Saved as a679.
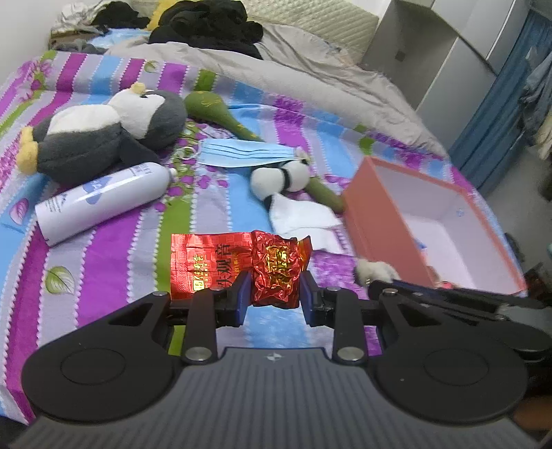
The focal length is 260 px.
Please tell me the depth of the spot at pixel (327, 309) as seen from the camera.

102 mm.

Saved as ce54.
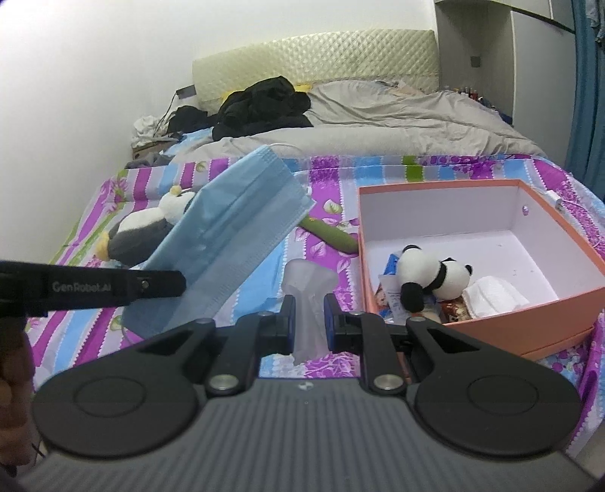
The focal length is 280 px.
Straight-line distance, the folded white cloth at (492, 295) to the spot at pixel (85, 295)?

415 mm.

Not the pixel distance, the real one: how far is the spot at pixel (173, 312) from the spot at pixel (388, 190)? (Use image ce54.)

406 mm.

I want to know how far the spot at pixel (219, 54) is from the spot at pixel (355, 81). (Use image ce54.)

1238 mm.

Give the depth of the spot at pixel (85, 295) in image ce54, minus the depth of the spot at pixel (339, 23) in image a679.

-1429 mm.

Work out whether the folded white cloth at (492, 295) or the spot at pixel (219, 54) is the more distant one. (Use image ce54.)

The spot at pixel (219, 54).

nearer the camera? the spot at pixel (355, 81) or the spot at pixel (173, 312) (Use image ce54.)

The spot at pixel (173, 312).

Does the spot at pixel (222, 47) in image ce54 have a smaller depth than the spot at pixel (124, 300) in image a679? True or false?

False.

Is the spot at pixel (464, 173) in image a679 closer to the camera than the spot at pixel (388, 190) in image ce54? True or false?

False.

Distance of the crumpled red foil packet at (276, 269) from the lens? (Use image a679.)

162 mm.

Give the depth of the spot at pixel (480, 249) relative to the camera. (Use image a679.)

469 mm.

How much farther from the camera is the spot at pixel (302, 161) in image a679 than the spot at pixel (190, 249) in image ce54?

259 mm.

